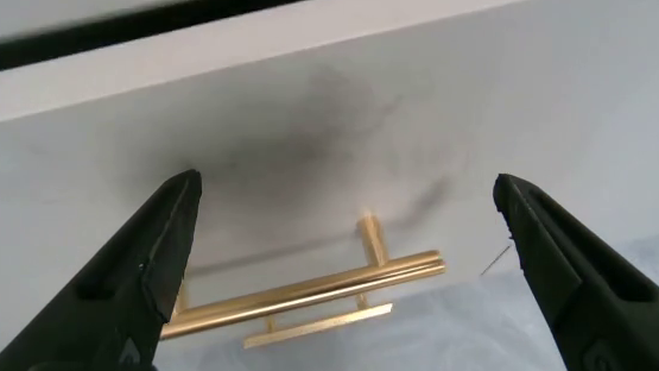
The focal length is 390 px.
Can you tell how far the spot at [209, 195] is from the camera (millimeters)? 153
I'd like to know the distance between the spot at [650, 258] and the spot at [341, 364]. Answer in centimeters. 48.5
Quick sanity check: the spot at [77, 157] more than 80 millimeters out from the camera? Yep
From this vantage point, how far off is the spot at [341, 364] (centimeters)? 56.0
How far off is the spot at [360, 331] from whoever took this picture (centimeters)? 57.7
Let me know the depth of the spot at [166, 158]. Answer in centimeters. 12.8
